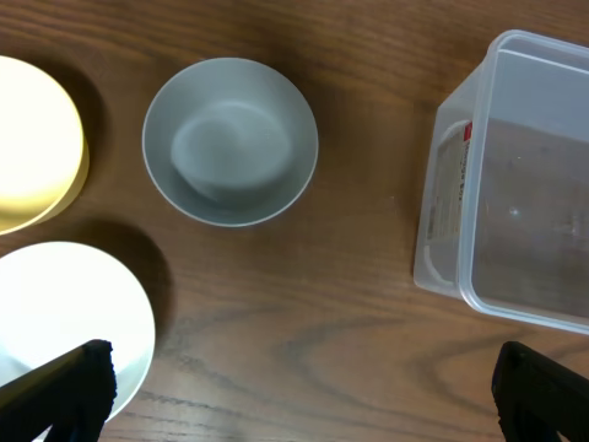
The small grey bowl located at (228, 127) — how wide is it in reality? 0.12 meters.
Which of the white bowl located at (57, 296) or the container located at (554, 237) is the shorter distance from the camera? The white bowl.
Checking: how far is the small grey bowl located at (228, 127) from my camera right now? 0.32 meters.
